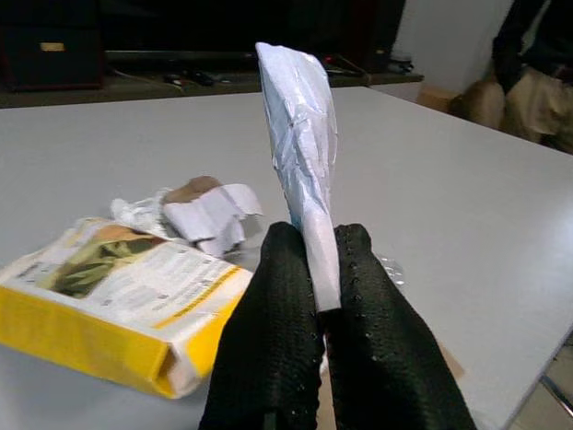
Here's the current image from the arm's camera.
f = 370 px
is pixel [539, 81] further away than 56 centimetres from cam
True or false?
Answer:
True
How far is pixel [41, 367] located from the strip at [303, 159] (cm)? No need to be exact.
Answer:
22
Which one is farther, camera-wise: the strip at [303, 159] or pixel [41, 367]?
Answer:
pixel [41, 367]
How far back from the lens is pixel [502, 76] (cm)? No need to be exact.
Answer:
109
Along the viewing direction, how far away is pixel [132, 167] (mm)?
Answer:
444
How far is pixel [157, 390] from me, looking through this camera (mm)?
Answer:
158
